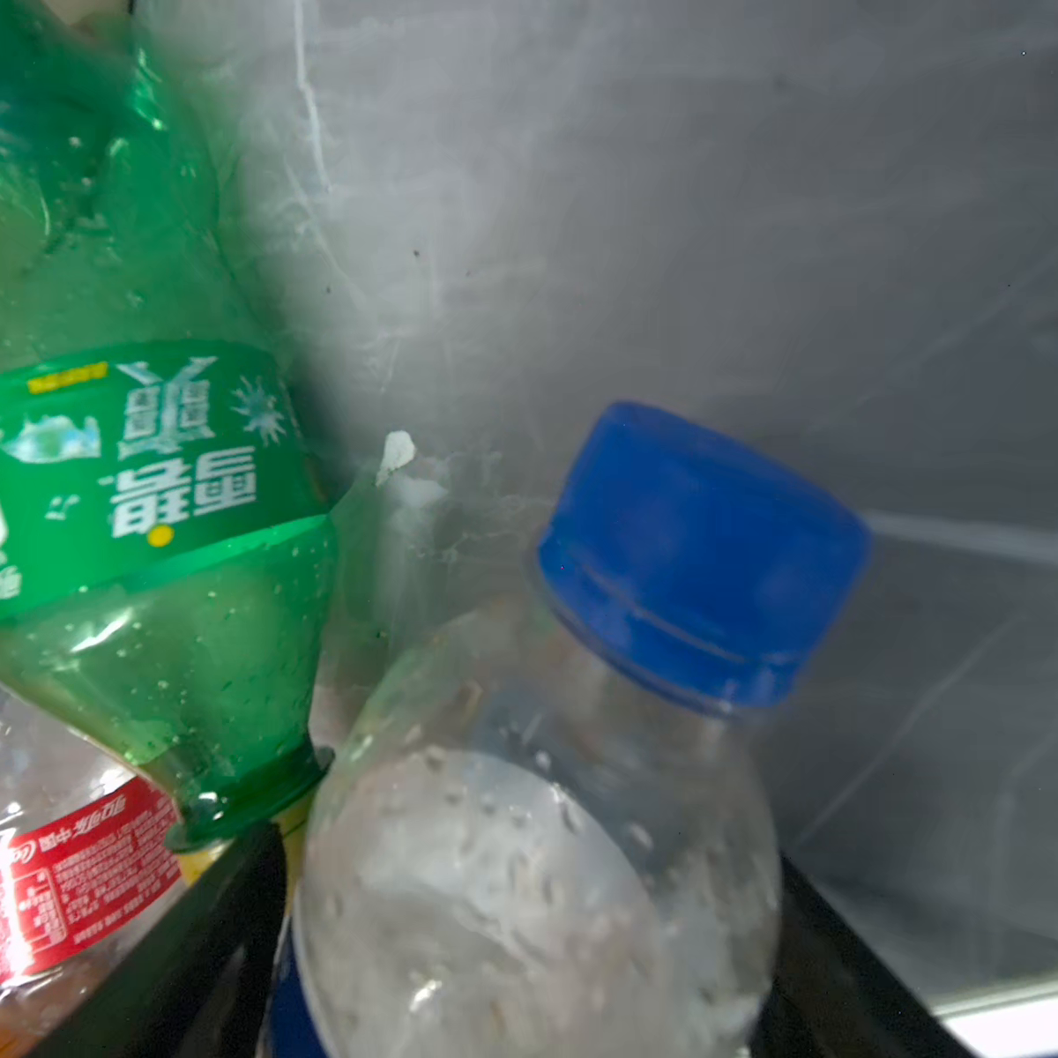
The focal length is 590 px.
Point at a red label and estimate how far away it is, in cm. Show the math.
Position in the image: (33, 897)
Edges: (35, 830), (78, 952)
Span in pixels = sqrt((78 - 35)^2 + (952 - 830)^2) = 129 px
Physical span ≈ 3.0 cm
Depth = focal length * physical span / span in pixels = 590 * 3.0 / 129 = 13.7 cm
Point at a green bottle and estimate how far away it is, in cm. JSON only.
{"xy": [3, 148], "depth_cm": 8.8}
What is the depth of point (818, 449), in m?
0.084
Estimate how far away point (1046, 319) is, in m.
0.070
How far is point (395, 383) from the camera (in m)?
0.120
